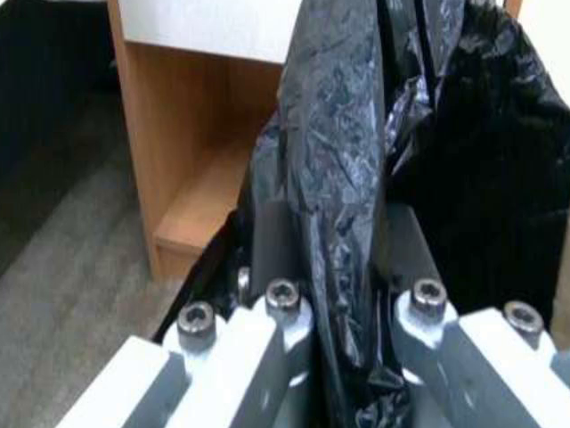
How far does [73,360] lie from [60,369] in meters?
0.016

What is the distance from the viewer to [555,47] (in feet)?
2.344

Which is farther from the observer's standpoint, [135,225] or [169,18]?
[135,225]

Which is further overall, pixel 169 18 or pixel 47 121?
pixel 47 121

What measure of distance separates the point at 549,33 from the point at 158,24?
63.4 cm

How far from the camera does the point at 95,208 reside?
2.355 feet

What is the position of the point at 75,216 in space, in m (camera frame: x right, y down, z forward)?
(-0.343, 0.002, 0.705)

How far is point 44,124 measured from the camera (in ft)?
1.644

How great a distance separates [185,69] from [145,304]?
248 mm

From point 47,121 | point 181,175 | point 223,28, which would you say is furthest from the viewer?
point 181,175

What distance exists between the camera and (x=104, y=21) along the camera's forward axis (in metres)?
0.557

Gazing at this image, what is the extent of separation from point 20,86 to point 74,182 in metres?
0.326

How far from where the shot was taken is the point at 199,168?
674mm

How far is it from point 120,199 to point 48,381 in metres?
0.269

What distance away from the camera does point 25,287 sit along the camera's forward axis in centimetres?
61.3

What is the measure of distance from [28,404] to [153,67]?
0.330 metres

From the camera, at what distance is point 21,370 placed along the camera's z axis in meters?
0.535

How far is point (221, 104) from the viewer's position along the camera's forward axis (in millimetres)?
737

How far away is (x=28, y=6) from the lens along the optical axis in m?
0.438

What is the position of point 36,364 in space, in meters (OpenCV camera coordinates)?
(-0.310, 0.140, 0.541)

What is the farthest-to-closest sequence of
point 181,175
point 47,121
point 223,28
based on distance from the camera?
point 181,175
point 47,121
point 223,28

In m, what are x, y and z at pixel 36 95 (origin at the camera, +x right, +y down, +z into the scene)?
(-0.276, -0.098, 0.476)
